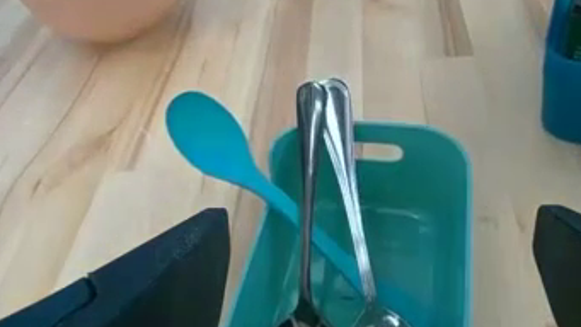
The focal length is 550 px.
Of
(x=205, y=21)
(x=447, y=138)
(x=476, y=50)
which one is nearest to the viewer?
(x=447, y=138)

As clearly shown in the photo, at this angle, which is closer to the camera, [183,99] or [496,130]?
[183,99]

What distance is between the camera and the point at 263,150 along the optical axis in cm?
37.8

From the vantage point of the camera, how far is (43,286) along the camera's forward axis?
328 millimetres

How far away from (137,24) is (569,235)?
442mm

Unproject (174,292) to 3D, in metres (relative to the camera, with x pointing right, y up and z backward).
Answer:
(-0.016, -0.018, -0.080)

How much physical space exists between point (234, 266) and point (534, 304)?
161mm

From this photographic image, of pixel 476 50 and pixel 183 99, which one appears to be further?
pixel 476 50

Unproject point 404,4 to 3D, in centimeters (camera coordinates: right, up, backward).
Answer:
(10.2, 14.3, -48.1)

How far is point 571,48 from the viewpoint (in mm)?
317

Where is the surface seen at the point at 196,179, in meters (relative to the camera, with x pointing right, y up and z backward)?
(-0.060, -0.010, -0.370)

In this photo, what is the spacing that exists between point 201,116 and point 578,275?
24.1cm

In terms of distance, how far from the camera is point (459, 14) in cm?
45.8

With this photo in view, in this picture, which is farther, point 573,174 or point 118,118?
point 118,118

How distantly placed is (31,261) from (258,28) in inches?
10.28

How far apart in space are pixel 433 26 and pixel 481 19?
41 mm

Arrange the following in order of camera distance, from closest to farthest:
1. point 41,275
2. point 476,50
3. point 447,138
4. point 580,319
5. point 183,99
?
point 580,319
point 447,138
point 183,99
point 41,275
point 476,50

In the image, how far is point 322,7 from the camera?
1.637 ft

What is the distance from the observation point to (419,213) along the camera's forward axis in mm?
312

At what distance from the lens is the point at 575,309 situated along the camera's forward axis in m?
0.090

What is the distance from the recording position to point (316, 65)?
437 millimetres

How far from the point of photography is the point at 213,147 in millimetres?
303

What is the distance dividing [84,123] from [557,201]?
33.6 cm
